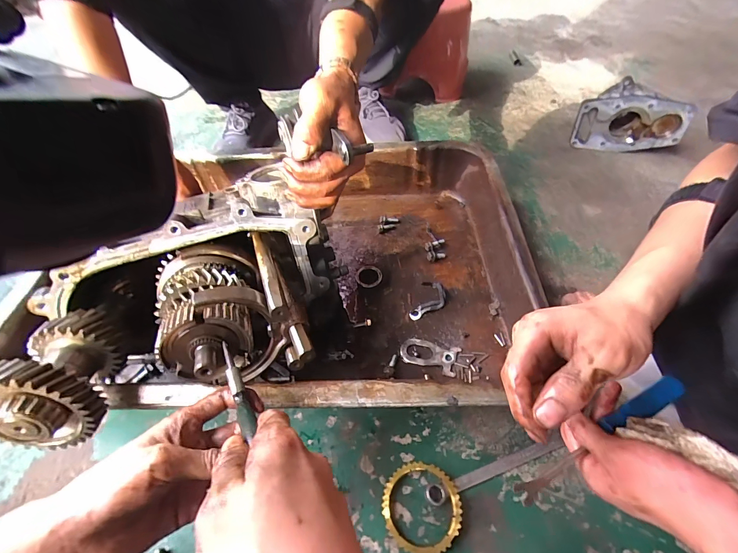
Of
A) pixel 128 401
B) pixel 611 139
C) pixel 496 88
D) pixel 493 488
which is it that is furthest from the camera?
pixel 496 88

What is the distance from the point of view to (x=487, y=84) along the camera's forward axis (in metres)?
0.999

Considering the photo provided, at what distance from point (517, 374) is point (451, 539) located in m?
0.214

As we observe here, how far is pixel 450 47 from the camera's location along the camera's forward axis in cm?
87.6

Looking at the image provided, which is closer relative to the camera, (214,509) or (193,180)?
(214,509)

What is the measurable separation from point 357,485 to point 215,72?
672 mm

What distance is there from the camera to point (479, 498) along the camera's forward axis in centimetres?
34.7

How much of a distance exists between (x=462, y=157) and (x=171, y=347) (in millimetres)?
512

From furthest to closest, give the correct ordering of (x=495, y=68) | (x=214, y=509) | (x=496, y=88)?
(x=495, y=68) → (x=496, y=88) → (x=214, y=509)

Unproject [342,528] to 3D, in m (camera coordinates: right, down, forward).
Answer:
(-0.011, 0.106, 0.139)

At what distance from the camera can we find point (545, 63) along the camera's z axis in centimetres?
109.3

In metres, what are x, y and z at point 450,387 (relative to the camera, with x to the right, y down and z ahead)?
(0.076, 0.103, 0.309)

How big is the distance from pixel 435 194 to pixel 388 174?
0.332 ft

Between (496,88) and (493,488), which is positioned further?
(496,88)

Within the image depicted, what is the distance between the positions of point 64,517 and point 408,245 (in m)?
0.482

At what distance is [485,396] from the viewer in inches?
11.90

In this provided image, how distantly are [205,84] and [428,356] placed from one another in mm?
621

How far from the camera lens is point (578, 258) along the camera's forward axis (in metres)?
0.554

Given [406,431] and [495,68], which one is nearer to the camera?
[406,431]

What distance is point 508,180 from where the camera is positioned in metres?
0.703

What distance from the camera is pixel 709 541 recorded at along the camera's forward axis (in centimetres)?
19.1

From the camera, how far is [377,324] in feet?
1.540

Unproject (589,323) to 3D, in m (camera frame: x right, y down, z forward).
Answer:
(0.143, 0.030, 0.216)
